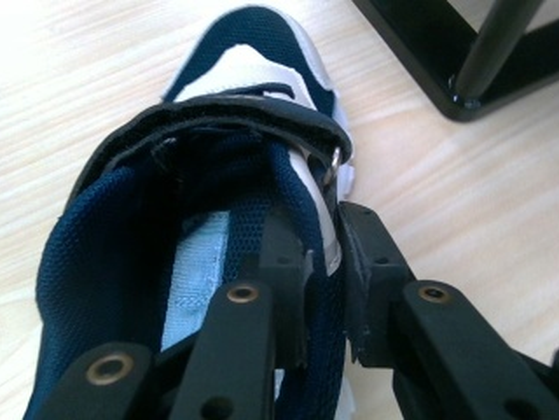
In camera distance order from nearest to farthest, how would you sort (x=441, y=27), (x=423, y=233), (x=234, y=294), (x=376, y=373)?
1. (x=234, y=294)
2. (x=376, y=373)
3. (x=423, y=233)
4. (x=441, y=27)

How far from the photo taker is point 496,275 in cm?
16.9

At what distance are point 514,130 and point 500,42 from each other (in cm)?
5.7

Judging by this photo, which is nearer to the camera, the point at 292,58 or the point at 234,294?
the point at 234,294

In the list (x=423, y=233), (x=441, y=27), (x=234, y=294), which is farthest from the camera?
(x=441, y=27)

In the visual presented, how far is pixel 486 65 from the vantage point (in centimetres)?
16.8

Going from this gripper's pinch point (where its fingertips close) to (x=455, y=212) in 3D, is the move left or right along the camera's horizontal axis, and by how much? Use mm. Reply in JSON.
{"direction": "right", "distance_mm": 74}

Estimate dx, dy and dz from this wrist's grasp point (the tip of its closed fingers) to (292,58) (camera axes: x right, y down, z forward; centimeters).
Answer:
(-0.5, -7.1, 4.5)

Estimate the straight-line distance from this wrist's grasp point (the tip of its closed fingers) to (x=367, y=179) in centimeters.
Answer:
8.6

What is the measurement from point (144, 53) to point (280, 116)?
0.556ft

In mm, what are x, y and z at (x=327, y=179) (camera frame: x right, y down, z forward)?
(13, -8, 105)

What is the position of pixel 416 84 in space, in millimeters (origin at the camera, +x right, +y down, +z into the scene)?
(76, -69, 208)

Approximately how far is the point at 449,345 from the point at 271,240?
4.4 cm

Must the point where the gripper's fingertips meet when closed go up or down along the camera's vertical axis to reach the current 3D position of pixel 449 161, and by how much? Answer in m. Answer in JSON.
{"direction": "up", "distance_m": 0.032}

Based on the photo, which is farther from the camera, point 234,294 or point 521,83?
point 521,83

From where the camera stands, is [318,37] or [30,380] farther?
[318,37]

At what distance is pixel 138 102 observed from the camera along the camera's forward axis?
214mm

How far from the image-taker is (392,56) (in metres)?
0.216

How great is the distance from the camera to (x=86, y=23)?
0.785 ft

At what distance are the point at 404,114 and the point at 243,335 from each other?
173mm

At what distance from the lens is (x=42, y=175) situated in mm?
200

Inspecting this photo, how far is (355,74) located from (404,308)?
17.3cm

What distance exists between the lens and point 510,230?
176mm

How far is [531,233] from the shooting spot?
175mm

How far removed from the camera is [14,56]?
0.232 m

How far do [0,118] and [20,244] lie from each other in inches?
3.19

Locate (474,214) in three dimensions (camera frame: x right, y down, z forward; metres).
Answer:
(0.093, 0.002, 0.180)
